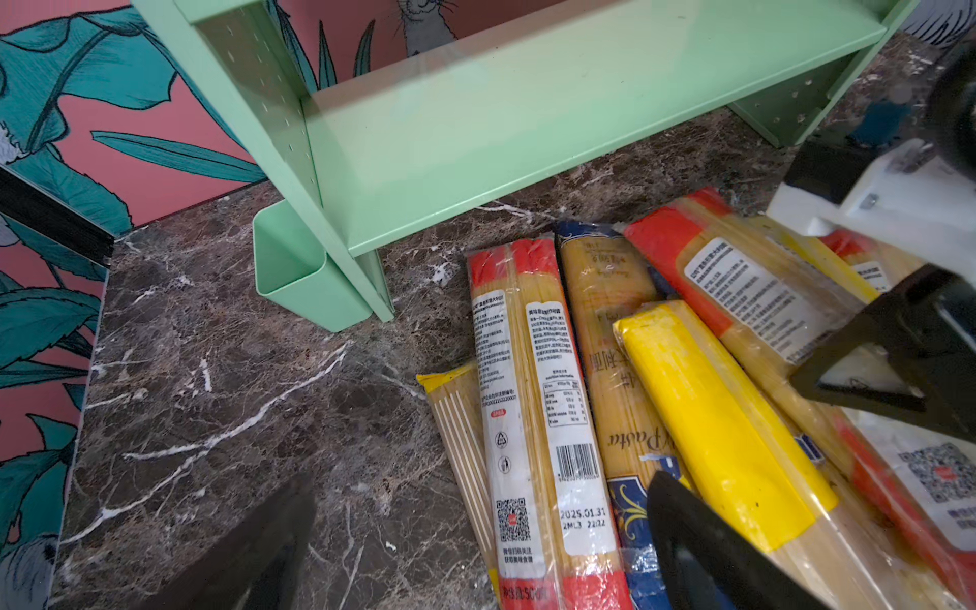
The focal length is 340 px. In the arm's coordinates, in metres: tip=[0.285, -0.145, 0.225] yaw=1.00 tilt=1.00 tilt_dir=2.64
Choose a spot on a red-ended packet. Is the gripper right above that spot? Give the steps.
Red-ended packet: at (560, 568)
Going straight down, the gripper lands at: (501, 502)
Error right in the image ~ 0.035 m
Error up in the image ~ -0.034 m
Image right, in the arm's axes = (cos(yaw), sin(yaw)) = (cos(1.00), sin(1.00)) = (0.540, 0.841)
Image up, in the arm's axes = (-sin(yaw), cos(yaw)) = (-0.841, 0.540)
Move = error right * image right + error up * image up = 0.035 * (0.540, 0.841) + (-0.034) * (-0.841, 0.540) = (0.047, 0.011) m
New position = tip + move = (0.285, -0.145) + (0.047, 0.011) = (0.332, -0.134) m
Distance to move = sqrt(0.047**2 + 0.011**2) = 0.048 m
Lined up (within 0.02 m)? 0.048 >= 0.02, so no
